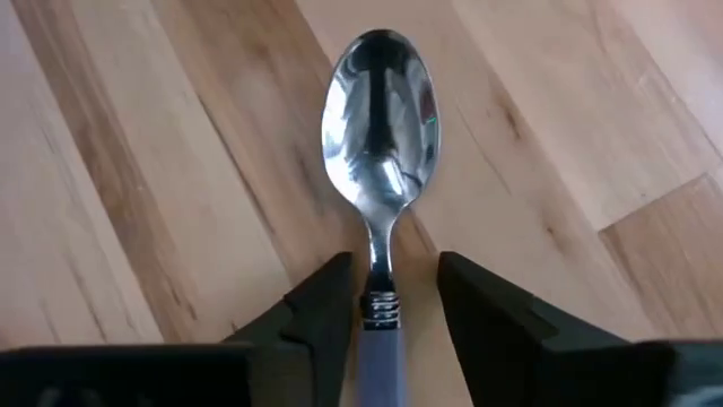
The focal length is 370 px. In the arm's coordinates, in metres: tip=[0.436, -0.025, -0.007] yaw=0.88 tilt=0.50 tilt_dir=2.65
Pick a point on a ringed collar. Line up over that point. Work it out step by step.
Ringed collar: pixel (380, 305)
Going straight down, the gripper lands at: (404, 265)
Gap right in the image ≈ -0.007 m
Gap up in the image ≈ -0.011 m
Image right, in the arm's axes = (cos(yaw), sin(yaw)) = (cos(0.88), sin(0.88)) = (0.637, 0.771)
Image up, in the arm's axes = (-sin(yaw), cos(yaw)) = (-0.771, 0.637)
Move = gap right × image right + gap up × image up = -0.007 × (0.637, 0.771) + (-0.011) × (-0.771, 0.637) = (0.004, -0.012) m
Target = tip + move = (0.436, -0.025) + (0.004, -0.012) = (0.440, -0.037) m
Distance to move = √(0.004² + (-0.012)²) = 0.013 m
Lined up before the move (within 0.02 m)? 0.013 < 0.02, so yes
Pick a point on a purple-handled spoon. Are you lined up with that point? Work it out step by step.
Purple-handled spoon: pixel (380, 113)
Going straight down, the gripper lands at: (404, 265)
Gap right in the image ≈ -0.007 m
Gap up in the image ≈ 0.041 m
Image right, in the arm's axes = (cos(yaw), sin(yaw)) = (cos(0.88), sin(0.88)) = (0.637, 0.771)
Image up, in the arm's axes = (-sin(yaw), cos(yaw)) = (-0.771, 0.637)
Move = gap right × image right + gap up × image up = -0.007 × (0.637, 0.771) + 0.041 × (-0.771, 0.637) = (-0.036, 0.021) m
Target = tip + move = (0.436, -0.025) + (-0.036, 0.021) = (0.400, -0.004) m
Distance to move = √((-0.036)² + 0.021²) = 0.042 m
Lined up (within 0.02 m)? 0.042 ≥ 0.02, so no
